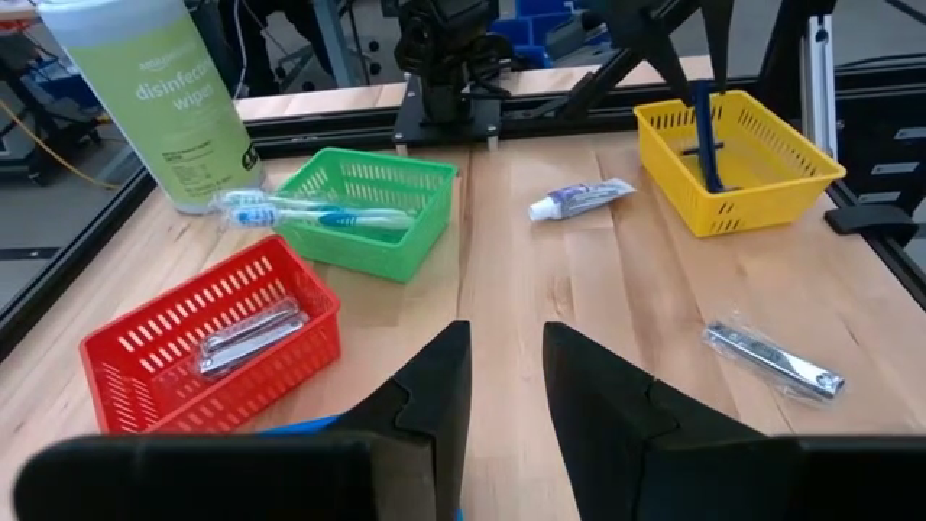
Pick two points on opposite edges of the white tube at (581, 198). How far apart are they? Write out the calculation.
Actual size: about 10.3 cm
Endpoints: (529, 213), (631, 185)
Size in the image = sqrt((631 - 529)^2 + (213 - 185)^2) = 106 px
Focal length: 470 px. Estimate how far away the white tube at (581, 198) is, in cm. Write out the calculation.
Distance from the camera = focal length * actual size / size in the image = 470 * 10.3 / 106 = 45.7 cm
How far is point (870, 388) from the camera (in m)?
0.293
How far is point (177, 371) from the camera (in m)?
0.359
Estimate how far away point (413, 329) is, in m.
0.367
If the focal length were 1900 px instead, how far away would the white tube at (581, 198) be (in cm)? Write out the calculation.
Distance from the camera = focal length * actual size / size in the image = 1900 * 10.3 / 106 = 184.6 cm
